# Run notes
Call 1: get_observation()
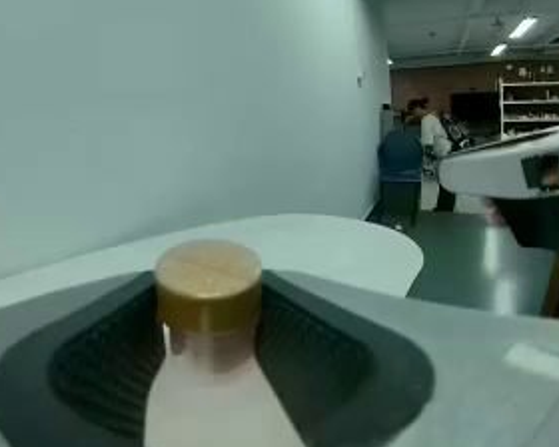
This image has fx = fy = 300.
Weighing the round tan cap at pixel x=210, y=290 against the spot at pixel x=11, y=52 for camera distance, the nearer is the round tan cap at pixel x=210, y=290.
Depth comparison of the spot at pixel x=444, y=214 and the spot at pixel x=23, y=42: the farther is the spot at pixel x=444, y=214.
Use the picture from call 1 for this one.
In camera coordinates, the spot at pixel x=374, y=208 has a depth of 307 centimeters.
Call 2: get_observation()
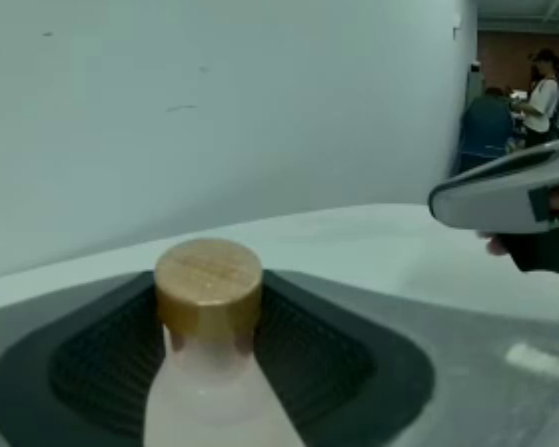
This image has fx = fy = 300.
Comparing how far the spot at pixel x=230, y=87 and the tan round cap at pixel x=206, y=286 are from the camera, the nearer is the tan round cap at pixel x=206, y=286.
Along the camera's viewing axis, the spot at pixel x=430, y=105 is 135 centimeters out.
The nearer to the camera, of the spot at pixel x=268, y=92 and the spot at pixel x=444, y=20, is the spot at pixel x=268, y=92.
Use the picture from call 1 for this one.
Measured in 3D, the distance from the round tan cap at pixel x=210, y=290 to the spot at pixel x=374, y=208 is 312 centimeters.
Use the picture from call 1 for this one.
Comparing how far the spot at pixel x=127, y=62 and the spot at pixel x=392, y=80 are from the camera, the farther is the spot at pixel x=392, y=80.
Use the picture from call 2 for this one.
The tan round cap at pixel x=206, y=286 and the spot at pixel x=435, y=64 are 165 centimeters apart.
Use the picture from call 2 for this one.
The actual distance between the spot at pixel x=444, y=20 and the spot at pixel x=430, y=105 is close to 50 centimeters.
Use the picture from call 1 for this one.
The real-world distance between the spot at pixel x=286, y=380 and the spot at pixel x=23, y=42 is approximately 55 centimeters.
